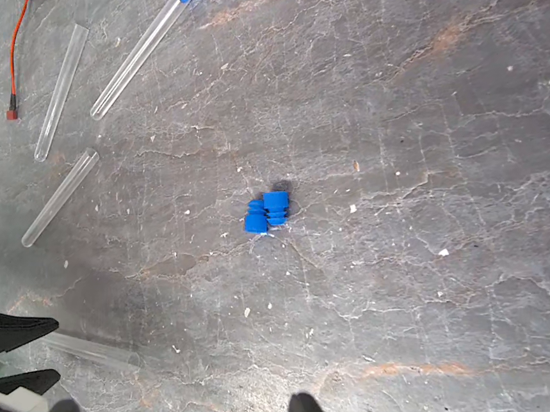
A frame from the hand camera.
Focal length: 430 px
### How far off is the bench at pixel (505, 116) from whoever took this picture?
(A) 52.7 cm
(B) 25.3 cm
(C) 109.8 cm
B

### How far away does the capped tube at pixel (143, 46) sit from the point where this was shot?
(A) 38.7 cm
(B) 13.3 cm
(C) 22.7 cm
A

### In terms of depth, which comes first from the camera: pixel (341, 199) or pixel (134, 20)?
(A) pixel (341, 199)
(B) pixel (134, 20)
A

### How far is the capped tube at pixel (143, 46) from the bench at pixel (505, 116)?
(A) 29.2 cm
(B) 16.8 cm
A

### I'm trying to tell which is farther from the camera, pixel (164, 233) or pixel (423, 13).
(A) pixel (423, 13)
(B) pixel (164, 233)
B

